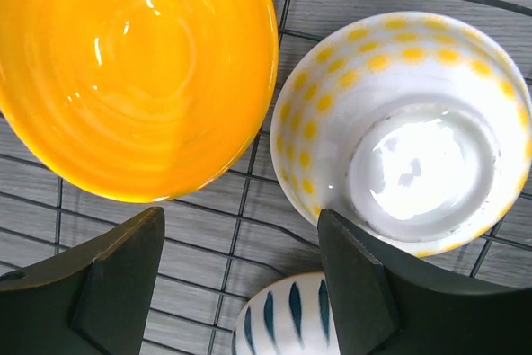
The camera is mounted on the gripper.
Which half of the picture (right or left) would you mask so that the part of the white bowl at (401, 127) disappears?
right
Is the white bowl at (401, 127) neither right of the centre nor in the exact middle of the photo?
no
